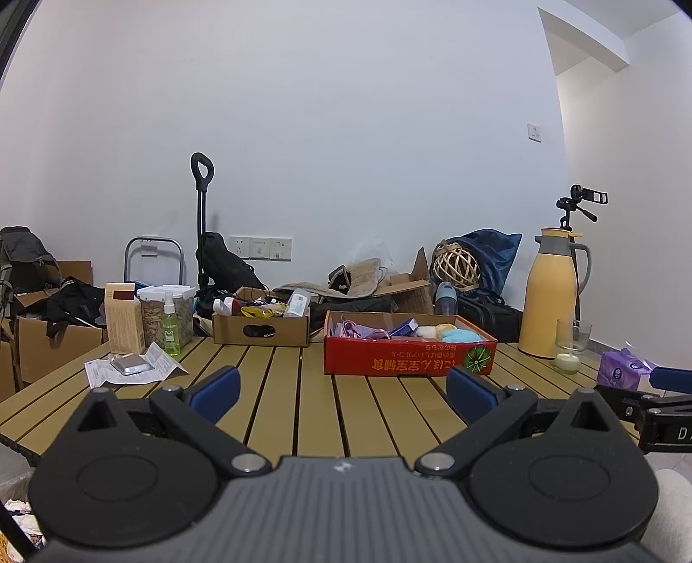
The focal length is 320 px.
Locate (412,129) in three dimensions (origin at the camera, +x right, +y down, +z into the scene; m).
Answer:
(0.293, -0.685, 1.249)

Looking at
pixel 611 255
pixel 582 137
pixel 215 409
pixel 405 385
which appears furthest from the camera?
pixel 582 137

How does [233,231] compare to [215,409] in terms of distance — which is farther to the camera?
[233,231]

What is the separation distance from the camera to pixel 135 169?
3.747ft

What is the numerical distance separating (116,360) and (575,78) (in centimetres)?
369.3

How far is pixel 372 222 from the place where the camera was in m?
1.28

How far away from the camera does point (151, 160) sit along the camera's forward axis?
1.15 meters

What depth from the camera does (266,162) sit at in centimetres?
121.3

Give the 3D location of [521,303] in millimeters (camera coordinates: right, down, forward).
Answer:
(854, 72, 1392)

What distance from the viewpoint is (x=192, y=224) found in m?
1.21

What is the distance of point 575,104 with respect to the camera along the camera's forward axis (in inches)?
80.18

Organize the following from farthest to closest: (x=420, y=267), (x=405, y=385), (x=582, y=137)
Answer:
(x=582, y=137)
(x=420, y=267)
(x=405, y=385)

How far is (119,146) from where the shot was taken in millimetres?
1110

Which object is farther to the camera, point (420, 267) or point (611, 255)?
point (611, 255)

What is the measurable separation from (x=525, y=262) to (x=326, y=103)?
3.799 ft

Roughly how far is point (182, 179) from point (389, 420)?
1.24m

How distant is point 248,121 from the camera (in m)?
1.18

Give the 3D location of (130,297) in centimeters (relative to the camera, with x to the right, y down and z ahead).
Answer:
(-41.7, 1.7, 53.2)

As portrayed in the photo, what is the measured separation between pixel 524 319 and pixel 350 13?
152.0cm

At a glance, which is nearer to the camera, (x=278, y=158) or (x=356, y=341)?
(x=356, y=341)

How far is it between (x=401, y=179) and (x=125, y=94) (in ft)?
4.55

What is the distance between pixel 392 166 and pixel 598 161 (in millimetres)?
2024

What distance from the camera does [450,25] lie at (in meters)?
1.18
